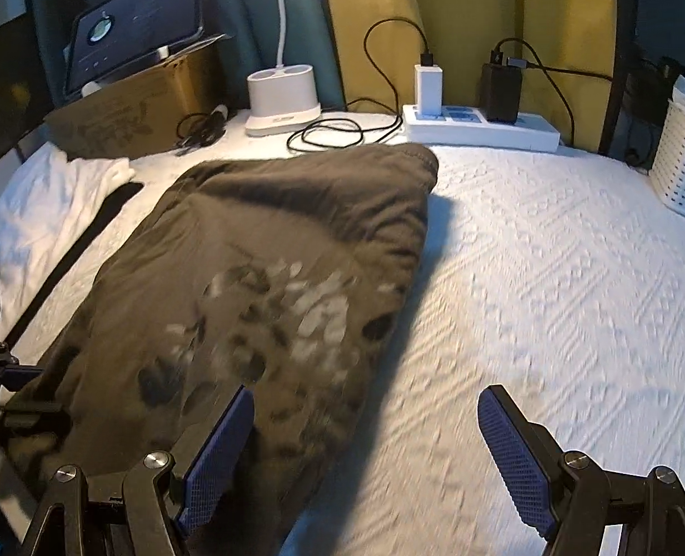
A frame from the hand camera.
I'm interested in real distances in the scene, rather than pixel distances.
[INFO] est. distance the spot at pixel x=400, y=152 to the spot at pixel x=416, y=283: 0.107 metres
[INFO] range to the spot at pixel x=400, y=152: 0.249 metres
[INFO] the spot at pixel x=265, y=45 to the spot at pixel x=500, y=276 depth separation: 0.190 metres
